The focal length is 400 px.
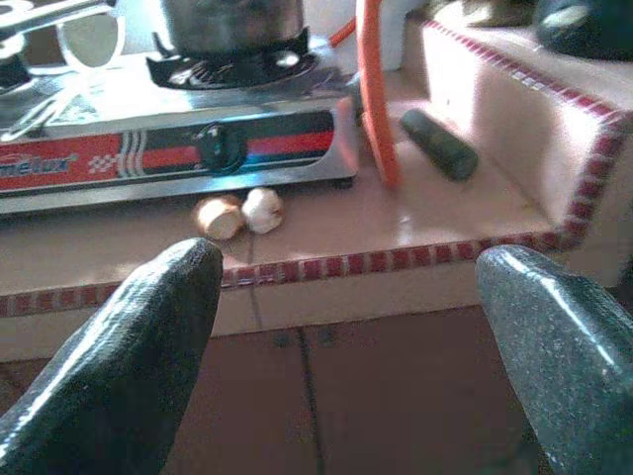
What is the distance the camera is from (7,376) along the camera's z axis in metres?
0.371

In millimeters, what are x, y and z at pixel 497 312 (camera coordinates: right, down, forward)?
(43, 19, 92)

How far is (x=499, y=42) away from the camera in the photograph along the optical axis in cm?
50.3

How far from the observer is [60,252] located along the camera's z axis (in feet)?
1.231

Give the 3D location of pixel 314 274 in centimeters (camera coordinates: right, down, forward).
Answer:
(-0.1, 3.7, 33.2)

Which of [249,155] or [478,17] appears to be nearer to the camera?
[249,155]

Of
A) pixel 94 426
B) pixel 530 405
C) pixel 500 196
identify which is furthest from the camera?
pixel 500 196

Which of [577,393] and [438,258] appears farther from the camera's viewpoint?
[438,258]

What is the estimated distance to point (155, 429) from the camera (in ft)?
0.222

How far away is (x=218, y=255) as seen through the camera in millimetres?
98

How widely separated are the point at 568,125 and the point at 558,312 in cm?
35.5

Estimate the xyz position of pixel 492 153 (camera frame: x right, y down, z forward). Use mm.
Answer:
(213, -91, 475)

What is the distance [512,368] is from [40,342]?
0.385 metres

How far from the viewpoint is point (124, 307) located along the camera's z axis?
0.066 m

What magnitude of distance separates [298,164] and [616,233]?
289 millimetres

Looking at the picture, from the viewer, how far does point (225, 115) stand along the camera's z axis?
377 millimetres

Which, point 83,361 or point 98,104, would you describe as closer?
point 83,361

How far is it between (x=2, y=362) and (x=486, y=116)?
0.567 metres

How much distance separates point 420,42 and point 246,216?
48.6cm

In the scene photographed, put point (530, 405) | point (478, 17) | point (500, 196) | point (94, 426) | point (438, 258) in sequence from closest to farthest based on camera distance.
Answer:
point (94, 426)
point (530, 405)
point (438, 258)
point (500, 196)
point (478, 17)

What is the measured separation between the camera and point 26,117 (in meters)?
0.409

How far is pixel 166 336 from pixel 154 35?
525mm

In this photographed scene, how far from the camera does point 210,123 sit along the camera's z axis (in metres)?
0.376
